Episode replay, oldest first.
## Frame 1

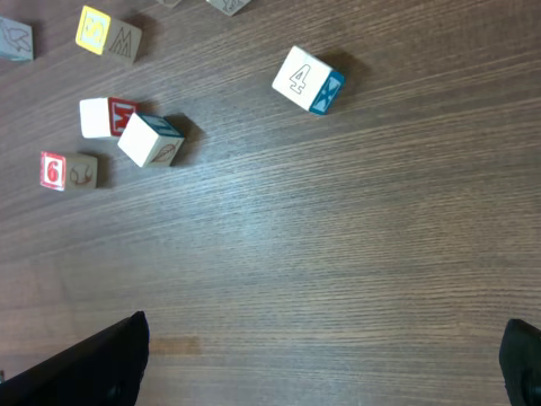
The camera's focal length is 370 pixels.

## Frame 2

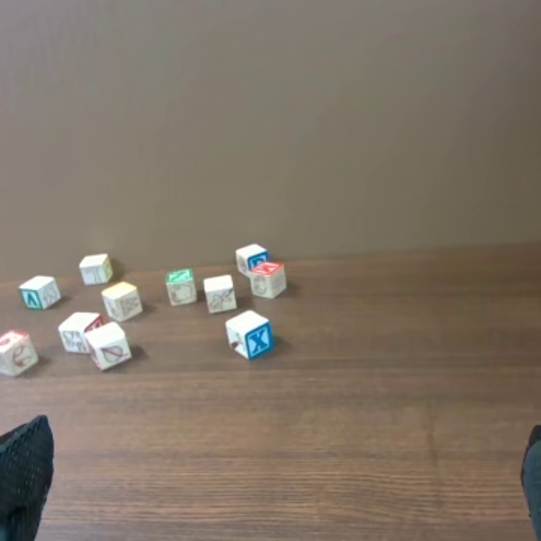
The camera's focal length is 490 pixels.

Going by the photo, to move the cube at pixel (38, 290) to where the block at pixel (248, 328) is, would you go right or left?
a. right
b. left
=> a
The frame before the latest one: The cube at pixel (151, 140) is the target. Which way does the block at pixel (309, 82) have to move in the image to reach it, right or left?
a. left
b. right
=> a
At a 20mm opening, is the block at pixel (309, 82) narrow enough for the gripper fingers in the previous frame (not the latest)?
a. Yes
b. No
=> b
